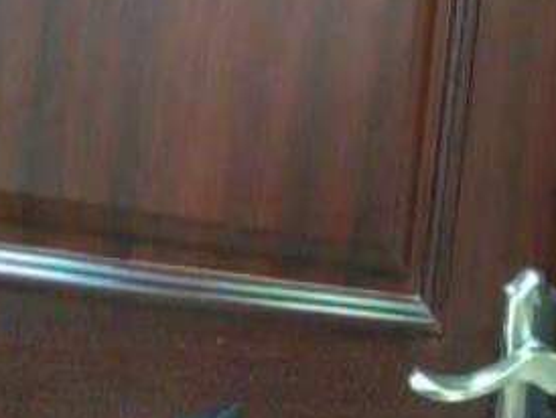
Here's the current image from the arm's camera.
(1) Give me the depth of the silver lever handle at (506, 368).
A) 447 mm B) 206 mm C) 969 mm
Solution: A
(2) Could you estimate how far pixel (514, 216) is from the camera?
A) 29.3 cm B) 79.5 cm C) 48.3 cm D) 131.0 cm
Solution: C
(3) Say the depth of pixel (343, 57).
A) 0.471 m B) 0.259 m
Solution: A
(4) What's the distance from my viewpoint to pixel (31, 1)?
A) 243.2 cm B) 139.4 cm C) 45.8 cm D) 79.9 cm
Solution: C
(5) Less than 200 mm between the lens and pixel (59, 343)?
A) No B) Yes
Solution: A
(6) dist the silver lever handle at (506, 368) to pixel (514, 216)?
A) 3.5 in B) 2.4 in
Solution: A
